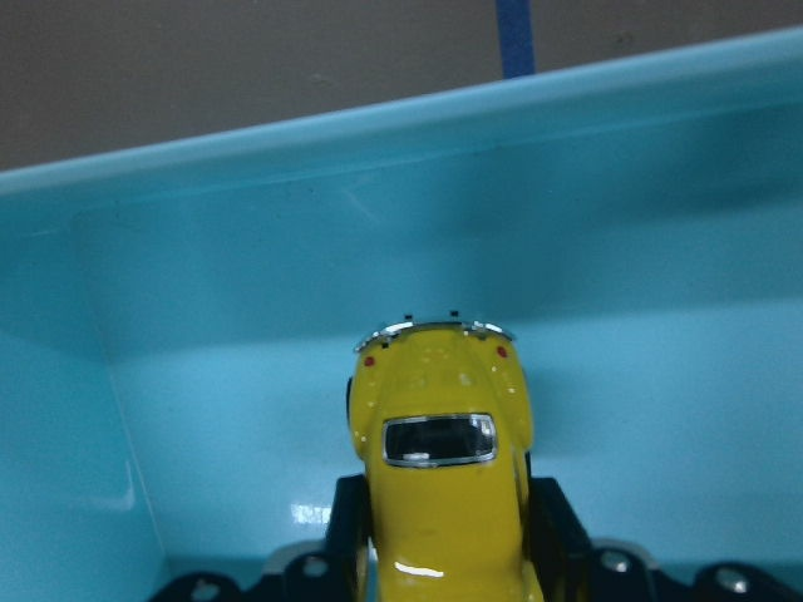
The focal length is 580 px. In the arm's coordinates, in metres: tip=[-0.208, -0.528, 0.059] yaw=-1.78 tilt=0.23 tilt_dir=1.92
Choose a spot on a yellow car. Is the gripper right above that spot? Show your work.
Yellow car: pixel (439, 401)
Where the gripper would land: (447, 511)
Offset right in the image ≈ 0.000 m
Offset up in the image ≈ 0.036 m
Image right, in the arm's axes = (cos(yaw), sin(yaw)) = (cos(-1.78), sin(-1.78)) = (-0.208, -0.978)
Image up, in the arm's axes = (-sin(yaw), cos(yaw)) = (0.978, -0.208)
Move = offset right * image right + offset up * image up = 0.000 * (-0.208, -0.978) + 0.036 * (0.978, -0.208) = (0.035, -0.007) m
Target = tip + move = (-0.208, -0.528) + (0.035, -0.007) = (-0.173, -0.535) m
Length of the move = sqrt(0.035^2 + (-0.007)^2) = 0.036 m
Lined up (within 0.02 m)? 0.036 >= 0.02, so no
